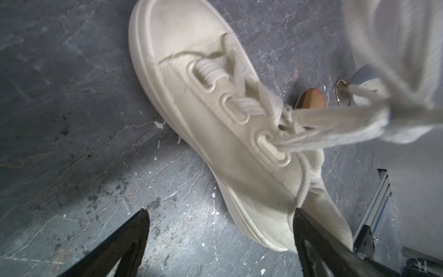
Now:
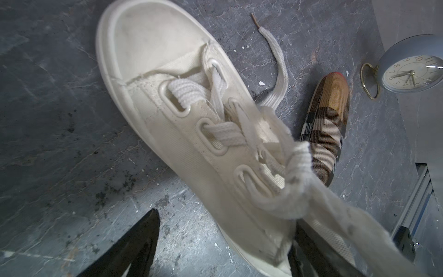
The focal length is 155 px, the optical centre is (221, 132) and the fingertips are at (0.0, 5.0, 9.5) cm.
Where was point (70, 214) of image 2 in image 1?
[61, 217]
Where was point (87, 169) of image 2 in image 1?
[80, 172]
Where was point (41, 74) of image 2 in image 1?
[36, 75]
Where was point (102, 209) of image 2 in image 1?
[94, 212]
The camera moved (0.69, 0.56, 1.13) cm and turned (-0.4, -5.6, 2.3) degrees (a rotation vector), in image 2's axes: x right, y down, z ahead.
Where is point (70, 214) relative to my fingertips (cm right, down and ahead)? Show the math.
In image 1: (61, 217)
Lens distortion: small
Corrected for the turn = (61, 217) rotated by (0.4, 5.6, -2.3) degrees = (93, 214)
Disparity in x = 93 - 70 = 23 px
Pixels from centre = 93 - 221 = -128 px
Depth = (focal length * move right - pixels from centre * move ahead) / disparity = (155 * 0.69 - (-128) * 1.13) / 23 = (106.95 - (-144.64)) / 23 = 251.59 / 23 = 10.9 cm
Right of the camera ~ -10.6 cm
Down from the camera ~ 5.5 cm
Offset = (right, down, depth) - fingertips = (-10.6, 5.5, 10.9) - (0.0, 5.0, 9.5) = (-10.6, 0.5, 1.4) cm
Between the fingers? no
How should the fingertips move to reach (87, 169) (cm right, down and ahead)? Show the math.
In image 1: (80, 172)
Lens distortion: small
Corrected for the turn = (80, 172) rotated by (0.4, 5.6, -2.3) degrees = (107, 173)
Disparity in x = 107 - 87 = 20 px
Pixels from centre = 107 - 221 = -114 px
Depth = (focal length * move right - pixels from centre * move ahead) / disparity = (155 * 0.69 - (-114) * 1.13) / 20 = (106.95 - (-128.82)) / 20 = 235.77 / 20 = 11.8 cm
Right of the camera ~ -10.2 cm
Down from the camera ~ 2.6 cm
Offset = (right, down, depth) - fingertips = (-10.2, 2.6, 11.8) - (0.0, 5.0, 9.5) = (-10.2, -2.4, 2.3) cm
Between the fingers? no
